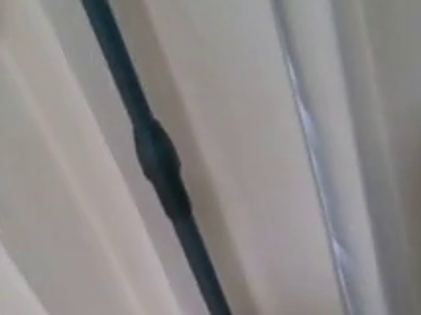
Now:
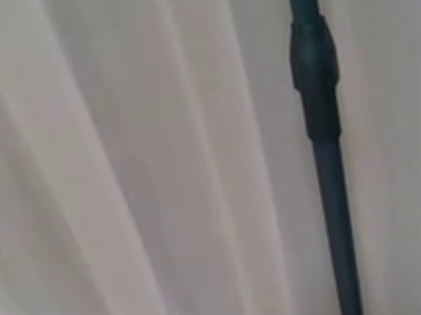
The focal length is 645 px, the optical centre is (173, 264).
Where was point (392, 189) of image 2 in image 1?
[259, 231]
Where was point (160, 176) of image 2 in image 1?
[56, 248]
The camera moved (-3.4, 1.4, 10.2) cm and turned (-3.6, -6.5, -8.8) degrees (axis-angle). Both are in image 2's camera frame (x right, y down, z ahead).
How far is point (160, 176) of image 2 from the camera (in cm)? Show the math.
Same point in image 1: (56, 248)
Lens distortion: small
Without the rotation = (56, 248) rotated by (3.6, 6.5, 8.8) degrees = (137, 196)
Disparity in x = 137 − 160 = -23 px
Pixels from centre = 137 − 173 = -36 px
Depth = (focal length × move right − pixels from centre × move ahead) / disparity = (645 × (-3.4) − (-36) × 10.2) / (-23) = (-2193 − (-367.2)) / (-23) = -1825.8 / (-23) = 79.4 cm
